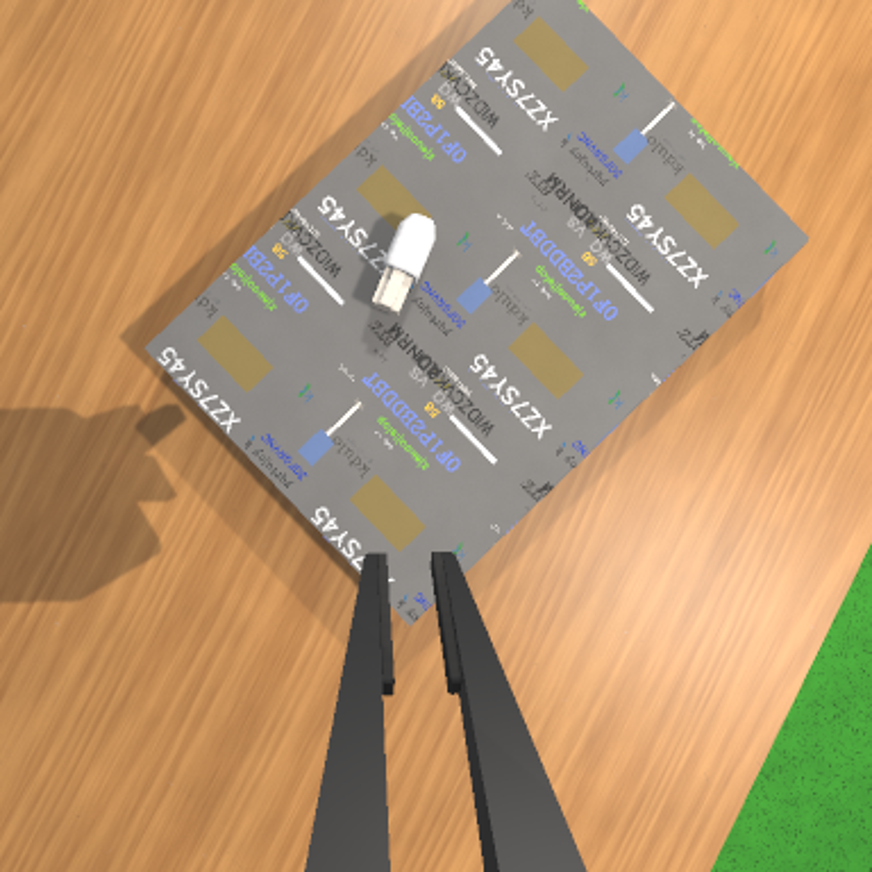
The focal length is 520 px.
Prompt: Is the book at (502, 305) less than 20 centimeters from where the fingers end?
A: No
B: Yes
Response: B

Prompt: How far across, left or right, is the point at (266, 566) from the jaws?
A: left 5.4 centimeters
B: right 5.4 centimeters
Response: A

Prompt: In the approach direction, what's the distance between the fingertips and the plug at (405, 262)?
A: 12.3 centimeters
B: 22.5 centimeters
Response: A

Prompt: Forward gap along the approach axis between gripper tips and the point at (266, 566)?
A: 16.4 centimeters
B: 7.2 centimeters
C: 4.8 centimeters
D: 10.9 centimeters
Response: B

